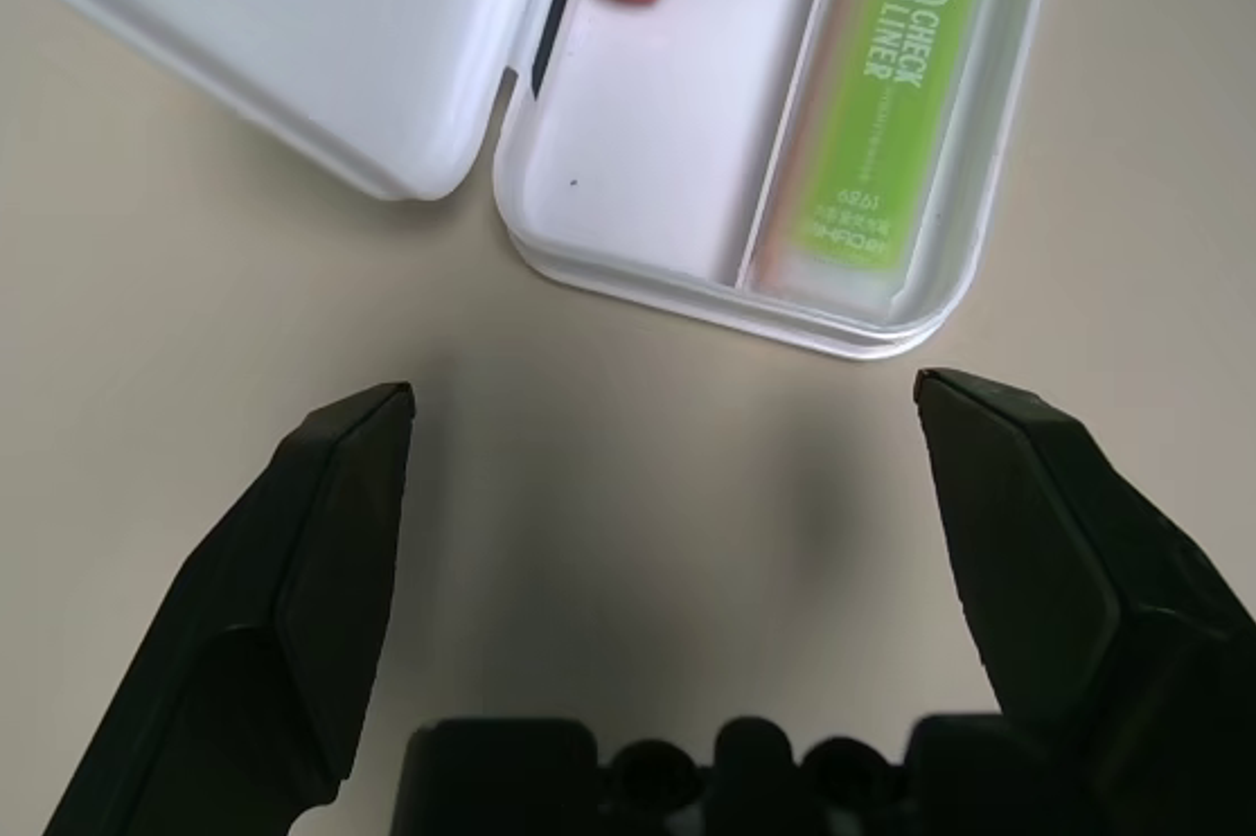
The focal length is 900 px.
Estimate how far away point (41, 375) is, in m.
0.17
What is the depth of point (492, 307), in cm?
16.6
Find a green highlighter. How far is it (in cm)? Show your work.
Location: (860, 167)
Endpoints: (821, 37), (963, 83)
Size in the image = sqrt((963 - 821)**2 + (83 - 37)**2) = 149 px
Real size ~ 2.6 cm
Distance from the camera = focal length * real size / size in the image = 900 * 2.6 / 149 = 15.7 cm
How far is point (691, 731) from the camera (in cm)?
15.2
